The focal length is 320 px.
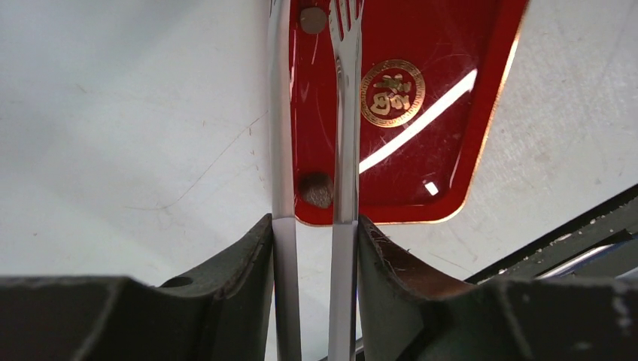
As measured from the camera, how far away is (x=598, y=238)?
0.38 meters

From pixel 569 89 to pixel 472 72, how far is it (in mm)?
96

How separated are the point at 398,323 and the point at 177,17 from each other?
24.3cm

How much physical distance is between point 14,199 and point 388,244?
341mm

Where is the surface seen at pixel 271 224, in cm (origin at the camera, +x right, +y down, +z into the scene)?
(-1.9, 1.7, 12.5)

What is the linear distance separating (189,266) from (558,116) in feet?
1.28

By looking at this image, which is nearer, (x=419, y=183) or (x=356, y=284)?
(x=356, y=284)

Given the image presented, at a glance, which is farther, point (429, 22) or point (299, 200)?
point (299, 200)

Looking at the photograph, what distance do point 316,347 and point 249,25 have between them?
1.313ft

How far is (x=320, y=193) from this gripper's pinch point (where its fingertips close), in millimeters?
142

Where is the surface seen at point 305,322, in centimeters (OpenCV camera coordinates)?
(-2.0, 17.9, 40.9)

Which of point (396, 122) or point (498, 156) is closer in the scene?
point (396, 122)

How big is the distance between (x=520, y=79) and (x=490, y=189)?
0.364ft

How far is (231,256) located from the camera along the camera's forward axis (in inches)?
3.65

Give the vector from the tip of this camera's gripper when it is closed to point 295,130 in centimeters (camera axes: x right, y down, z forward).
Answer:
(-1.9, -6.0, 12.3)

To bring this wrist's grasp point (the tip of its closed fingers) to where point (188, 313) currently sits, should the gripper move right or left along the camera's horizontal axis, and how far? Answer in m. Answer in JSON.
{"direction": "left", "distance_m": 0.017}

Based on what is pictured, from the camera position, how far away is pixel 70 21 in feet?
0.71

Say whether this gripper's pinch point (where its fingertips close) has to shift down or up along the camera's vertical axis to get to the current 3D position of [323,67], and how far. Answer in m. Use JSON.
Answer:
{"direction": "up", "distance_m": 0.105}

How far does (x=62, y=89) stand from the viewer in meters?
0.24

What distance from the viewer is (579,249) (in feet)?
1.26

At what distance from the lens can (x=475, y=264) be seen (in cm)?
38.3

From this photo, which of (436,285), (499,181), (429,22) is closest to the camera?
(436,285)

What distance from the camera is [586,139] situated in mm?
307

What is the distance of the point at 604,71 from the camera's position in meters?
0.27

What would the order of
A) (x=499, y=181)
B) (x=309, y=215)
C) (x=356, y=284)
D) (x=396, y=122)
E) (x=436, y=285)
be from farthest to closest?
(x=499, y=181) > (x=309, y=215) > (x=396, y=122) > (x=356, y=284) > (x=436, y=285)

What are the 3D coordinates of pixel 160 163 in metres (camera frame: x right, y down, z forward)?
(-0.139, -0.015, 0.278)

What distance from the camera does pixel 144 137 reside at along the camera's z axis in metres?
0.26
